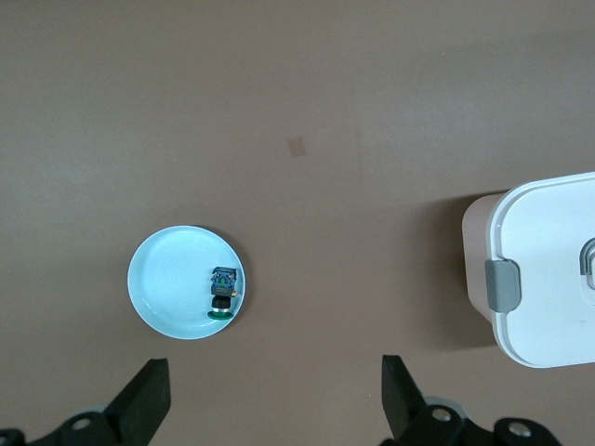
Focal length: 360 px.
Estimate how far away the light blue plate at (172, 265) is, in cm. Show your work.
Real size ≈ 18.2 cm
Opposite edges: (186, 226), (186, 338)
Apparent size = 338 - 226 = 112 px
Distance from the camera = focal length · real size / apparent size = 360 · 18.2 / 112 = 58.5 cm
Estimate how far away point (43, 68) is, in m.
0.543
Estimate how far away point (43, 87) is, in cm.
54.7
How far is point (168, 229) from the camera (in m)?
0.557
